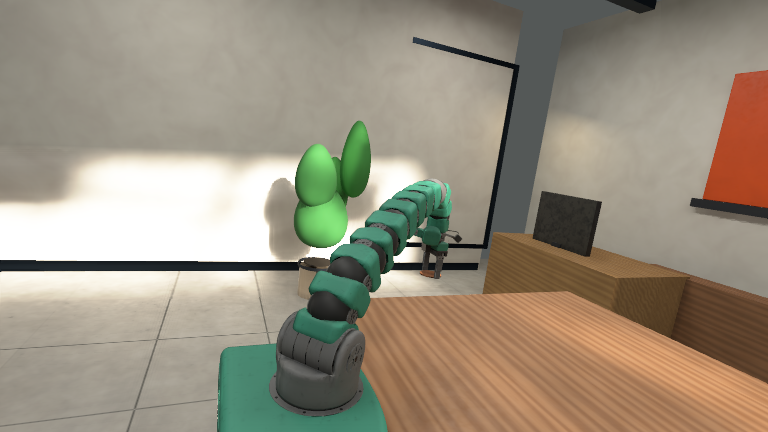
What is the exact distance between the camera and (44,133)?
3.160 metres

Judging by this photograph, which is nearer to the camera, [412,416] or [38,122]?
[412,416]

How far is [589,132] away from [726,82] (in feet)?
4.494

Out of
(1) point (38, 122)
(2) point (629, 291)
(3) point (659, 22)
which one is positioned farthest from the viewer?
(3) point (659, 22)

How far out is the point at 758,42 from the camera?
3.201 metres

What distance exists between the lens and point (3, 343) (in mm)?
2264

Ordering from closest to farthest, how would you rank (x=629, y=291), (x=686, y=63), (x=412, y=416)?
(x=412, y=416)
(x=629, y=291)
(x=686, y=63)

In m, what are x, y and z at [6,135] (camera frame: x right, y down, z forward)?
(-3.038, -0.648, 3.072)

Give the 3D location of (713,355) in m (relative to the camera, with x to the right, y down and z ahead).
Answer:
(2.516, 1.065, 2.915)

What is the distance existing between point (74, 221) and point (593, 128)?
18.023 feet

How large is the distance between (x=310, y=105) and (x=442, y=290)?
241.3 cm

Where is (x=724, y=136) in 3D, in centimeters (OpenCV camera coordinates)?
(298.4, -69.7, 334.6)

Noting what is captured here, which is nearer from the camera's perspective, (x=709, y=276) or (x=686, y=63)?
(x=709, y=276)

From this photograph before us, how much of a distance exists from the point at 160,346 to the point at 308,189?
1.491 m

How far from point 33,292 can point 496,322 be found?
3.433m

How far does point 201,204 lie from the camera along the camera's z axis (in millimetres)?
3719

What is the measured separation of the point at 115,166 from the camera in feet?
11.128

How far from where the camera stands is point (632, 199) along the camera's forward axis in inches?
161.72

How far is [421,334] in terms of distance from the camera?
4.731ft

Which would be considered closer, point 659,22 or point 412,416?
point 412,416

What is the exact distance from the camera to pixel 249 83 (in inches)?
144.37

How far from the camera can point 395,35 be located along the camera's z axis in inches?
161.93

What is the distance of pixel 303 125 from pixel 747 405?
3.702m
